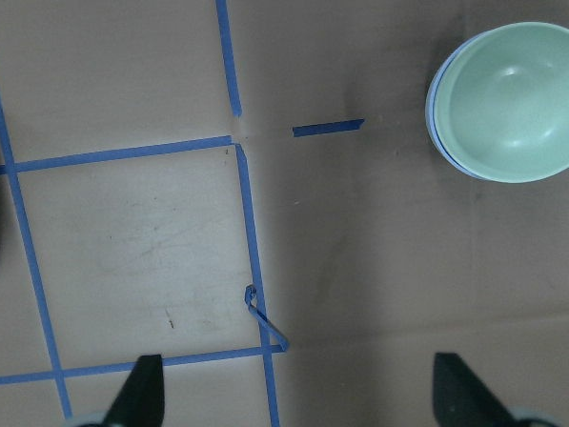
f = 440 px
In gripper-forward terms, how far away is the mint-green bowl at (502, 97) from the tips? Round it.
Estimated 29 cm.
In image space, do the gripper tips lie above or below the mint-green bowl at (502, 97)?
In the photo, the gripper tips are below the mint-green bowl at (502, 97).
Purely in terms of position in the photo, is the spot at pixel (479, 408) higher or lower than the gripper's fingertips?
In the photo, the spot at pixel (479, 408) appears lower than the gripper's fingertips.
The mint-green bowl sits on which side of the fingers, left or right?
I'd say right.
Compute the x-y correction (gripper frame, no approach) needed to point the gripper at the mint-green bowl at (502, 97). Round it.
It's 22 cm right and 13 cm up in the gripper's frame.
